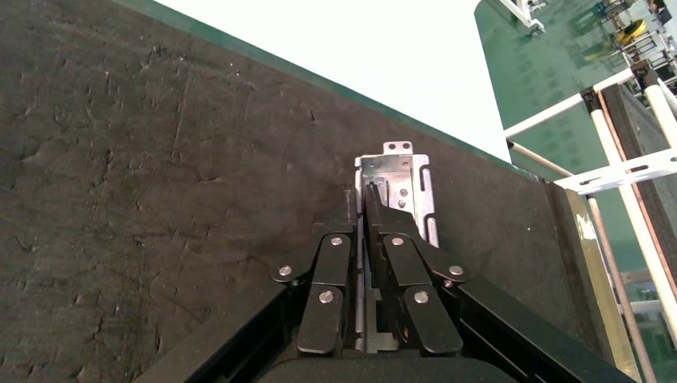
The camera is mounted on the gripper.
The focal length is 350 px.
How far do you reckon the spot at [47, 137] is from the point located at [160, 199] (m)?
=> 0.038 metres.
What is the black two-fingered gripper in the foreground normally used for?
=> It is normally used for grasping and holding objects.
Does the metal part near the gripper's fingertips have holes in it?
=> Yes, the metal part has several holes in it.
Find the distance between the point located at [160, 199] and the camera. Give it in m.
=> 0.122 metres.
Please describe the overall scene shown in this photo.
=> A black gripper reaches over a worn, dark surface towards a silver metal part with holes in it. A plain white area lies beyond the edge of the dark surface. To the right, pale tubular framing stands above a green floor, with assorted equipment in the background.
